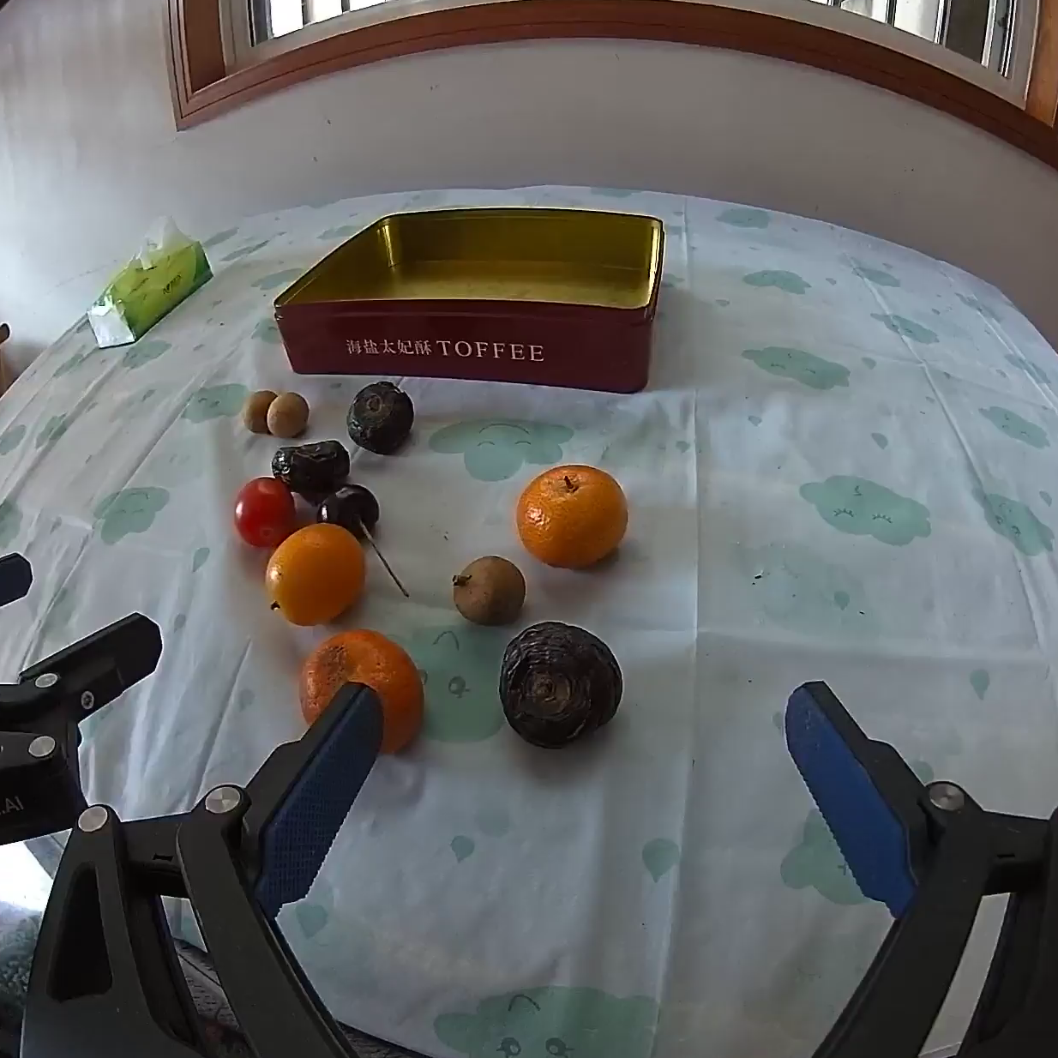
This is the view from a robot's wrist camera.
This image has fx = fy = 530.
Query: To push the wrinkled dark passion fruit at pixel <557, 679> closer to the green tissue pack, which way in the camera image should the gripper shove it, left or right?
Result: Left
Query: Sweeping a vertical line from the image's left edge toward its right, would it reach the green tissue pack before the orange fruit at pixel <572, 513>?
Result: Yes
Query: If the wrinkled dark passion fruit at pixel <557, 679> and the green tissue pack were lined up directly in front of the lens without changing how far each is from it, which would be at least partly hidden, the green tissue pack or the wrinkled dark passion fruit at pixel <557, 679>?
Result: The green tissue pack
